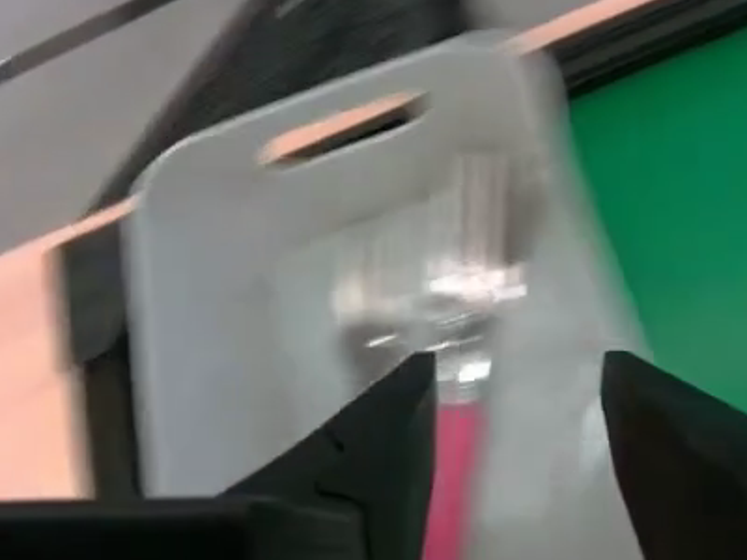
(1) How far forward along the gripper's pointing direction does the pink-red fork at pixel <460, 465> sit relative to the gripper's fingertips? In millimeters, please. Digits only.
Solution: 94
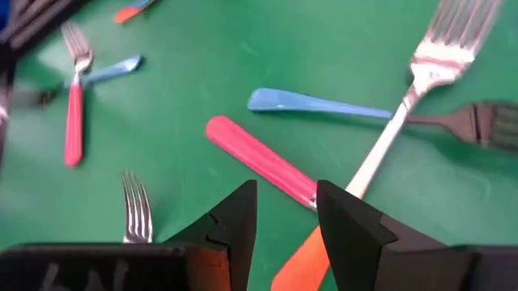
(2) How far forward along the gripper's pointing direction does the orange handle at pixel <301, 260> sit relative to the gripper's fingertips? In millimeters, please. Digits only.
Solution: 10
